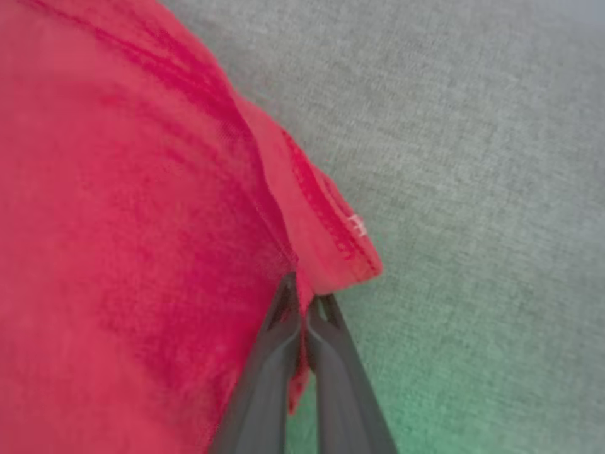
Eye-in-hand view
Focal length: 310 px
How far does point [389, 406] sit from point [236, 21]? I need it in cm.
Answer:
roughly 13.9 centimetres
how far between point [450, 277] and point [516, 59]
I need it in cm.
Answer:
roughly 8.4 centimetres
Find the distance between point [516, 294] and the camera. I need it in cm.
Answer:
roughly 10.5 centimetres
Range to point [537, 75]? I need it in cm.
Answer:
roughly 11.4 centimetres
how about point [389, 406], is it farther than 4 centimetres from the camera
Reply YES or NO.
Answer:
YES
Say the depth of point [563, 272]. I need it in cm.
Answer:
roughly 10.7 centimetres
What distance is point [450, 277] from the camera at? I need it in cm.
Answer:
roughly 10.4 centimetres
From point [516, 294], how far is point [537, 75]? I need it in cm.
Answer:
roughly 8.0 centimetres
